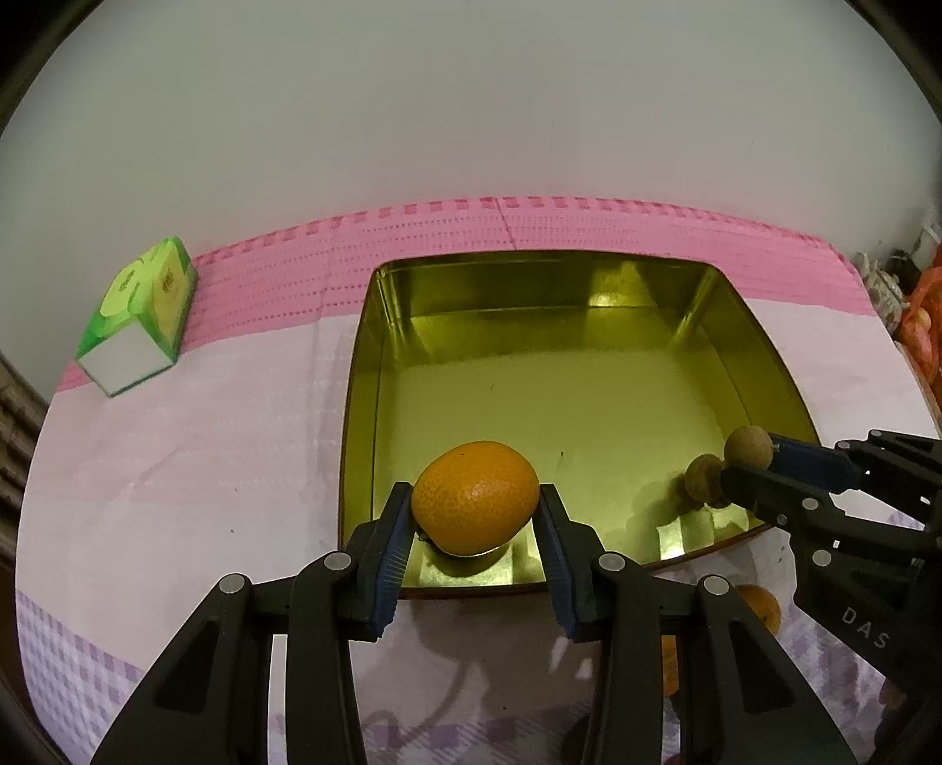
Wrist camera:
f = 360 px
(1) is the orange seen at 478,492 over 1 in wide
Solution: yep
(2) camera to the orange seen at 478,492 distance pls
Answer in a sentence.
Solution: The distance from the camera to the orange seen at 478,492 comes out to 3.9 in.
(3) How far is the gold tray seen at 613,370 away from the orange seen at 478,492? Answer in a sentence.
Solution: In the real scene, the gold tray seen at 613,370 and the orange seen at 478,492 are separated by 5.9 in, point to point.
(4) The gold tray seen at 613,370 — depth? Answer in a sentence.
Solution: Along the camera's viewing axis, the gold tray seen at 613,370 is 8.5 in out.
